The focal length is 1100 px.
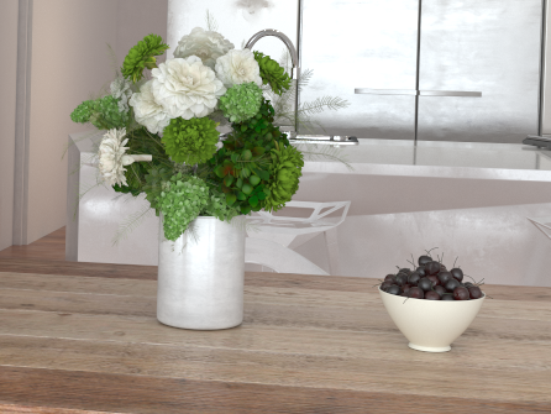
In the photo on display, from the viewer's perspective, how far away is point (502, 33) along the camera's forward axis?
5.17 m

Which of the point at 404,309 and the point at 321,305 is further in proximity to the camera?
the point at 321,305

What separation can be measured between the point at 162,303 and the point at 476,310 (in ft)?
1.47

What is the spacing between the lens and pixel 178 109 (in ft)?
5.02

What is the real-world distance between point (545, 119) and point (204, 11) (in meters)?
1.66

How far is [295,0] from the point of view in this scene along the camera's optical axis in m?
5.19

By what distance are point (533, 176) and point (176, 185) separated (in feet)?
6.47

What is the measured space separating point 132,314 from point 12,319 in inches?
7.4

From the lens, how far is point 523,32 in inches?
203

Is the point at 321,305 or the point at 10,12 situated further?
the point at 10,12

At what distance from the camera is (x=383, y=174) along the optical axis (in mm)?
3340

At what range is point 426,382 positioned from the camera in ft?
4.60

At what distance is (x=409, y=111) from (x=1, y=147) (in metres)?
2.84

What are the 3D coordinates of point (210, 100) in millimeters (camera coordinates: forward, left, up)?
(1542, 91, 150)

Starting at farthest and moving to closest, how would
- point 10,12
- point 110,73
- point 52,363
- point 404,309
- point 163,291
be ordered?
point 110,73 → point 10,12 → point 163,291 → point 404,309 → point 52,363

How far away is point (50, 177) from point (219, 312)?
6285 mm

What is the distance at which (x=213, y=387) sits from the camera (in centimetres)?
132

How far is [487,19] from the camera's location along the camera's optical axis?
517 centimetres

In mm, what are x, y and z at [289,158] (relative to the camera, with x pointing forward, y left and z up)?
(1622, -20, 71)

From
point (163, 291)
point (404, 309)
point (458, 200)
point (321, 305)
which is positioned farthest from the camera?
point (458, 200)

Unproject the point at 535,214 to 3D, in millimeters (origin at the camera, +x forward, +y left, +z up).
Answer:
(3380, -770, -17)

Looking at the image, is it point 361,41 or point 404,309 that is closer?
point 404,309

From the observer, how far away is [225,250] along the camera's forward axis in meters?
1.61
